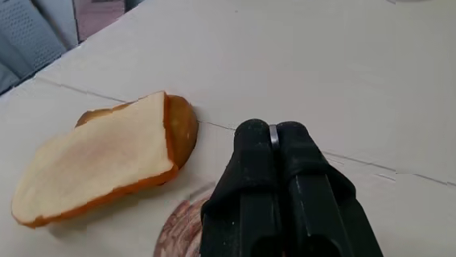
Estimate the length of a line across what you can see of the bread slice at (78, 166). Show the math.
True size ≈ 13.3 cm
Opposite edges: (16, 190), (171, 132)
Size in pixels = √((171 − 16)² + (190 − 132)²) = 165 px
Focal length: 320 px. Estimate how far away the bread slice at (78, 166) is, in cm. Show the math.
Depth = focal length × true size ÷ size in pixels = 320 × 13.3 ÷ 165 = 25.8 cm
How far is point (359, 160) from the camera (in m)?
0.21
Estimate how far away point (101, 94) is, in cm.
41.9
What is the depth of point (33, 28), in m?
1.29
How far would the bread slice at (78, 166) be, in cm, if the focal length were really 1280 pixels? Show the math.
Depth = focal length × true size ÷ size in pixels = 1280 × 13.3 ÷ 165 = 103.2 cm
